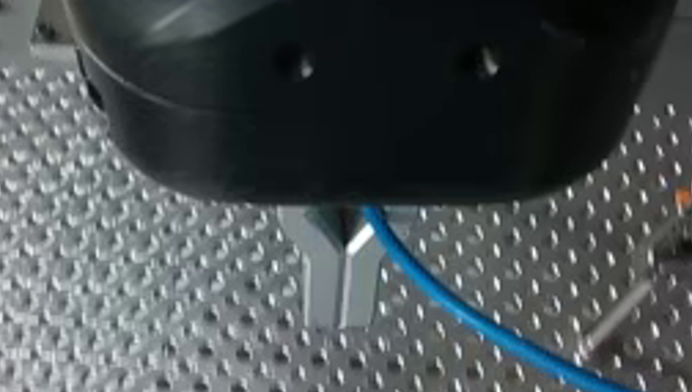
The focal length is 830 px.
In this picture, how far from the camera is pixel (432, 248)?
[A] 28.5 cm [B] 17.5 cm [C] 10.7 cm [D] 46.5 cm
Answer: [D] 46.5 cm
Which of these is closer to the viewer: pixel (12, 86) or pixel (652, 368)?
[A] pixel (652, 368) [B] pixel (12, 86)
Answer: [A] pixel (652, 368)
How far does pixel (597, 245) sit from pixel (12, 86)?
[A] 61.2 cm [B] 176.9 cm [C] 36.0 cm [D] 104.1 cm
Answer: [C] 36.0 cm
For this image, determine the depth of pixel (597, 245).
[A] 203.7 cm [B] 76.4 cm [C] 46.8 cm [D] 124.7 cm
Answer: [C] 46.8 cm
